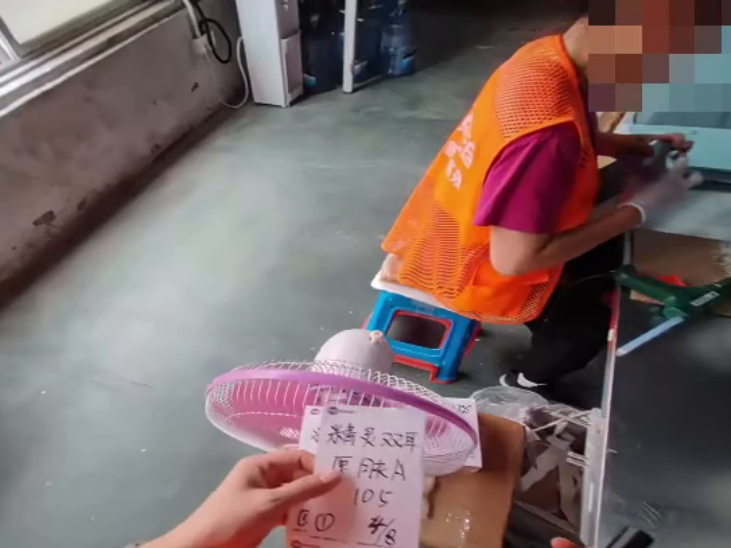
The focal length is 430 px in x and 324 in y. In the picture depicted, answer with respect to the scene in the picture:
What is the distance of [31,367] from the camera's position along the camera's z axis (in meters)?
1.549

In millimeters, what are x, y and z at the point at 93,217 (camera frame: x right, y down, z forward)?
(-1488, -408, 2307)

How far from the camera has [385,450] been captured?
0.285m

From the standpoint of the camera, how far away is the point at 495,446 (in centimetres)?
82.8

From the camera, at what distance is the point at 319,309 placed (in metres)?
1.756

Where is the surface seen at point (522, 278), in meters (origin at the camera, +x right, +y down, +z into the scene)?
(0.330, 0.029, 1.011)

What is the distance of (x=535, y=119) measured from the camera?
710mm

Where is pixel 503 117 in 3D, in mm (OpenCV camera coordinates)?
(184, -276, 734)

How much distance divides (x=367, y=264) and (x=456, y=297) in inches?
35.57

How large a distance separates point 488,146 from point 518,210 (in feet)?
0.440

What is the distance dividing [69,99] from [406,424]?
255.0 cm

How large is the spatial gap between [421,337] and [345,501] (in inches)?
59.85

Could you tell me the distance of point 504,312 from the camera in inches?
42.47

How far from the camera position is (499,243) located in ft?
2.557

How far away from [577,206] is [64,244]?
2333 mm

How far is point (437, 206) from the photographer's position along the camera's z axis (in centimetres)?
96.1

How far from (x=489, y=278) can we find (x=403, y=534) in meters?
0.790

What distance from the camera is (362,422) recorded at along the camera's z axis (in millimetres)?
300
